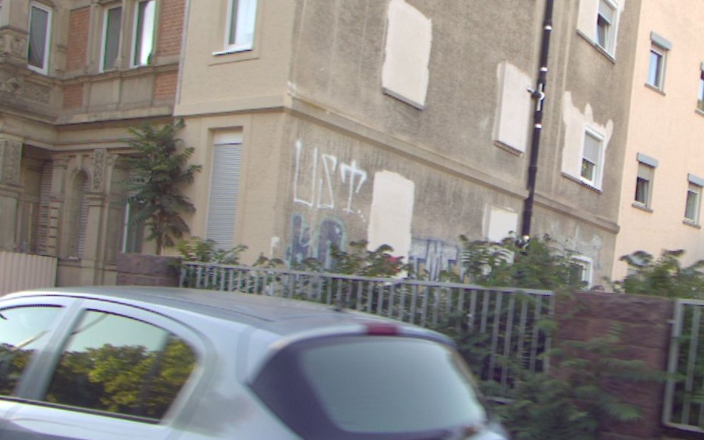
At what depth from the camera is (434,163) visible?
16.2 metres

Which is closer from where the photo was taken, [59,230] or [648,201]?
[59,230]

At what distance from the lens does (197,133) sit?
14789 millimetres

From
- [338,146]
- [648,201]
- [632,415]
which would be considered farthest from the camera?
[648,201]

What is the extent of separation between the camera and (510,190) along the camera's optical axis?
60.1 feet

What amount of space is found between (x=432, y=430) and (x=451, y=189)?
14.2 metres

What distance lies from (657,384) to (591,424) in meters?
0.66

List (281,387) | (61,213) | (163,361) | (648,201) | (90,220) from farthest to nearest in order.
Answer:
(648,201), (61,213), (90,220), (163,361), (281,387)

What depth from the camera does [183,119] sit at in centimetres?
1507

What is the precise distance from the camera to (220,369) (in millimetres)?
2663

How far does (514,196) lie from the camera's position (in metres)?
18.5

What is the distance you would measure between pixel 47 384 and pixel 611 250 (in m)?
21.8

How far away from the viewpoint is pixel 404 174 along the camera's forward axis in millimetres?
15667

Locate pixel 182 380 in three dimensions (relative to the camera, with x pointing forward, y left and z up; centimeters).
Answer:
(270, 56, -52)

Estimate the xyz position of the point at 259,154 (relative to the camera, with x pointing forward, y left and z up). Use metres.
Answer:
(13.59, 1.47, 1.00)

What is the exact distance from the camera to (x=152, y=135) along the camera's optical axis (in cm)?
1501

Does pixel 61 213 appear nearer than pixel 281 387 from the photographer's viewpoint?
No

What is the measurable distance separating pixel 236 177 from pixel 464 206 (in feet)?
17.6

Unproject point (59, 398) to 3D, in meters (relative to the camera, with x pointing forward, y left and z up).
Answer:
(3.17, 1.13, -0.67)

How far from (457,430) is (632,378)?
386cm

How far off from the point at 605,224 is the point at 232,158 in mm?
12330

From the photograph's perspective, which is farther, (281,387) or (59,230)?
(59,230)

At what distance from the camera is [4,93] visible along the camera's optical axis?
17493mm
